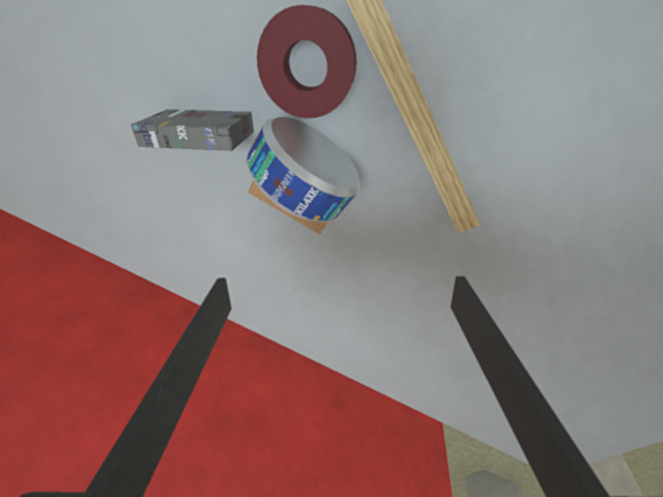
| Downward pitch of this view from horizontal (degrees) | 54 |
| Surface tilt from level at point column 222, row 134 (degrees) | 3 |
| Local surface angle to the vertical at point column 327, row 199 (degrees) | 58 |
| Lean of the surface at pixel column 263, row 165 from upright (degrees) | 52 |
